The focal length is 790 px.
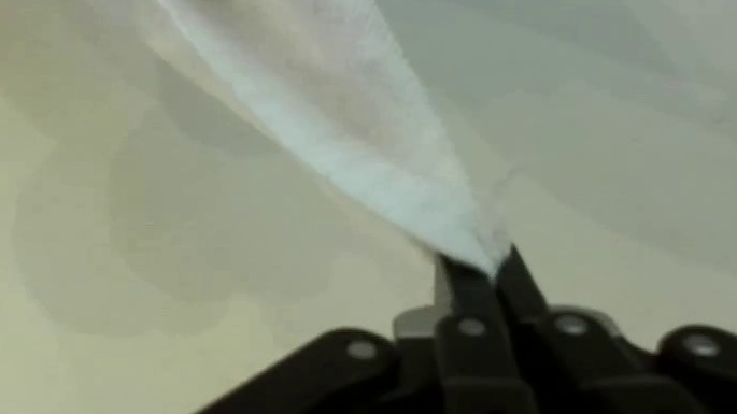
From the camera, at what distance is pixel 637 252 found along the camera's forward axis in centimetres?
34.1

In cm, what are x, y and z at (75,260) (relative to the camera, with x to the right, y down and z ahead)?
(-15.7, 2.9, 41.9)

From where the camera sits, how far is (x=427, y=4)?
43.5 centimetres

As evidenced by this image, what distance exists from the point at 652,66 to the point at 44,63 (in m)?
0.37

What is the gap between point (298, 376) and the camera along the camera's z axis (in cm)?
11.3

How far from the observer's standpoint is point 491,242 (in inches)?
6.32

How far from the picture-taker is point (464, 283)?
14.8 centimetres

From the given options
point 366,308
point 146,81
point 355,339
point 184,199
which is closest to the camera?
point 355,339

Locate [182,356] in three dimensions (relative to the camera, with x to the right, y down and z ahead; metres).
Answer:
(-0.090, 0.072, 0.378)

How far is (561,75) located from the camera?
0.39 metres

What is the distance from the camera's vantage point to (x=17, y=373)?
1.303 ft

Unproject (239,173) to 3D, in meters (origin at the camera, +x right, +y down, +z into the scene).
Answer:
(-0.069, -0.018, 0.419)

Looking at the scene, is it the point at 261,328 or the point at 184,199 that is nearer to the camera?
the point at 261,328

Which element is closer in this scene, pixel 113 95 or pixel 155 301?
pixel 155 301

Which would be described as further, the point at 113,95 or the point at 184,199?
the point at 113,95

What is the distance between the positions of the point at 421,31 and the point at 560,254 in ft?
0.49

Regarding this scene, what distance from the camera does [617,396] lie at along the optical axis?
0.10 meters

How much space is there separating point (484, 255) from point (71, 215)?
337mm

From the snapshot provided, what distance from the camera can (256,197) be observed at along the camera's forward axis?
0.41 meters

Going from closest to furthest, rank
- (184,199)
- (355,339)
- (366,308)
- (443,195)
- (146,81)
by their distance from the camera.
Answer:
(355,339), (443,195), (366,308), (184,199), (146,81)

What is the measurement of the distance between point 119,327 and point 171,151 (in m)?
0.10

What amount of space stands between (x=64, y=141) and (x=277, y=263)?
0.17 metres
